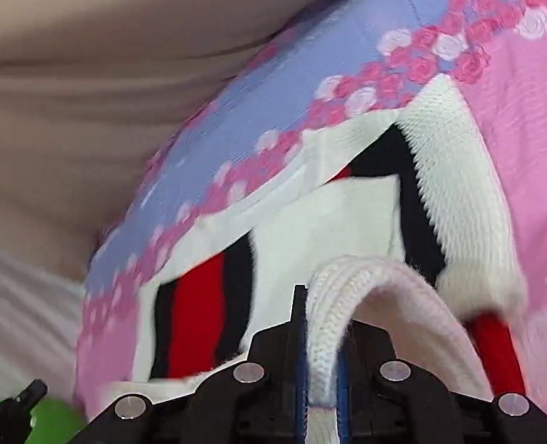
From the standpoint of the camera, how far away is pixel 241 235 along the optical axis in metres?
0.40

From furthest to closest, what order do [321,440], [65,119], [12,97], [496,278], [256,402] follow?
[65,119], [12,97], [321,440], [496,278], [256,402]

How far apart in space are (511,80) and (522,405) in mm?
261

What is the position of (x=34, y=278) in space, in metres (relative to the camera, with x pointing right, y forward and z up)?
(-0.617, 0.823, -0.149)

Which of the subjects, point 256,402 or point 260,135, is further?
point 260,135

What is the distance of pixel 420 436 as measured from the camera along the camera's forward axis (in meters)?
0.06

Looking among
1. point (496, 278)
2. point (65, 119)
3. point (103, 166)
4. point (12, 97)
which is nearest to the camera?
point (496, 278)

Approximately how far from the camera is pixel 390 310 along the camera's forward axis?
13.3 centimetres

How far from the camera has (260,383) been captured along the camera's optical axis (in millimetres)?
78

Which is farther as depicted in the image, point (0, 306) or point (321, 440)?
point (0, 306)

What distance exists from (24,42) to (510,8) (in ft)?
2.14

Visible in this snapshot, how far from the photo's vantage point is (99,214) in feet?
2.99

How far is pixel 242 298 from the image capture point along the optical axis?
1.154 ft

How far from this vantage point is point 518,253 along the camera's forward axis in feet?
0.63

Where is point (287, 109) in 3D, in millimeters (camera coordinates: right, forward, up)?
(15, 455, 139)

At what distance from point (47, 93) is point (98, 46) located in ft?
0.52

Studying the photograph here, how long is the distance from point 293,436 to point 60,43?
62.5 centimetres

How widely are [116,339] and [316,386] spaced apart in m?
0.62

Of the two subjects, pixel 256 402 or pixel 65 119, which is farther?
pixel 65 119

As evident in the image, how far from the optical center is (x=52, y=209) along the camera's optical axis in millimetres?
844

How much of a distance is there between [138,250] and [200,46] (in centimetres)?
37.9

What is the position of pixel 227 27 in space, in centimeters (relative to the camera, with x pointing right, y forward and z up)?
(-7.8, 52.7, 29.7)

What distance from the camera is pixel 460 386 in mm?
127
